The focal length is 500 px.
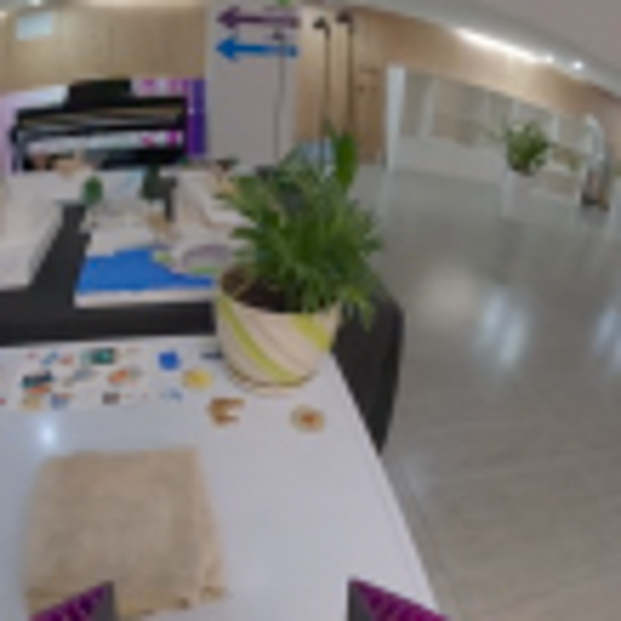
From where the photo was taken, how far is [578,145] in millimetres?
6594

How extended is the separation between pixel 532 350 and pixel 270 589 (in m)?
2.591

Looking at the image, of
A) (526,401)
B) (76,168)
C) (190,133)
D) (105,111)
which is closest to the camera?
(76,168)

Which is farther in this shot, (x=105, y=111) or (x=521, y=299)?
(x=105, y=111)

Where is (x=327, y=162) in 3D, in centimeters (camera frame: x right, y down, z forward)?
(2.8, -20.4, 66.6)

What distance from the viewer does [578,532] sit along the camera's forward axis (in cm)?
154.4

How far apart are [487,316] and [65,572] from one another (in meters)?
2.883

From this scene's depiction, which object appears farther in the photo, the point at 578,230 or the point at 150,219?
the point at 578,230

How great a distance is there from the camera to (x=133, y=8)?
4686 mm

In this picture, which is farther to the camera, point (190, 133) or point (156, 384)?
point (190, 133)

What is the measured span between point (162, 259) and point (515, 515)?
146.3 centimetres

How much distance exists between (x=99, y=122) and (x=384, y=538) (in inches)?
153.05

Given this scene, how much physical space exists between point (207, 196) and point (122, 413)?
85.9 cm

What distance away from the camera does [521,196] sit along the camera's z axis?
5312 millimetres

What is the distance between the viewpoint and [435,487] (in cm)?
167.6

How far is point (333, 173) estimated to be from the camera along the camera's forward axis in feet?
2.212

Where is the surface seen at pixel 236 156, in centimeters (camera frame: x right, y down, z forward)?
(-52.8, -120.0, 369.5)

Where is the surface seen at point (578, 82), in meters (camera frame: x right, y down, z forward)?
(4.286, -3.752, 6.280)

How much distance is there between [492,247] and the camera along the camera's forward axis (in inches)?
161.40

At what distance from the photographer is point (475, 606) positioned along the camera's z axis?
1250 millimetres

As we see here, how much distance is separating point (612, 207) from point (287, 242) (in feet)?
22.941

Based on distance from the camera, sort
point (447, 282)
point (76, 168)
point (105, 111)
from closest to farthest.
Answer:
point (76, 168) < point (447, 282) < point (105, 111)

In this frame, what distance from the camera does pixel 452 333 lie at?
268.1cm
